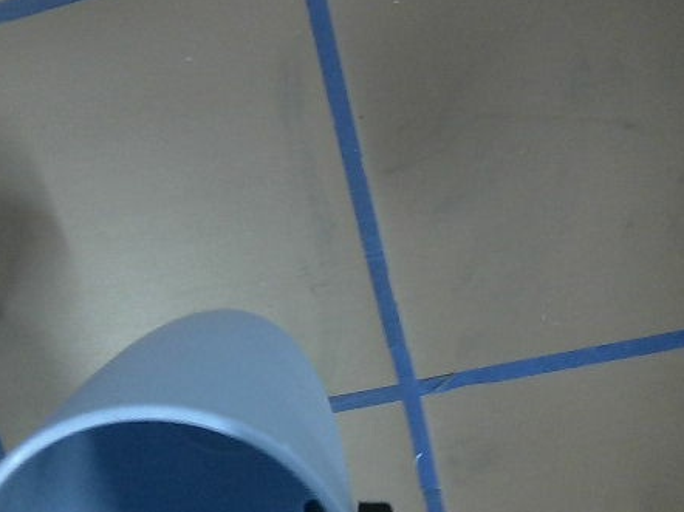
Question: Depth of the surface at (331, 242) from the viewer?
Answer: Close to 37 cm.

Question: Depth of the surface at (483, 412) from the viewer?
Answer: Close to 39 cm.

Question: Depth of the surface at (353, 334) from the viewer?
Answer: Close to 38 cm.

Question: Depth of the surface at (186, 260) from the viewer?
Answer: Close to 37 cm.

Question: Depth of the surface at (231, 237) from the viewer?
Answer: Close to 37 cm.

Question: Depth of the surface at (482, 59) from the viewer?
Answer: Close to 34 cm.

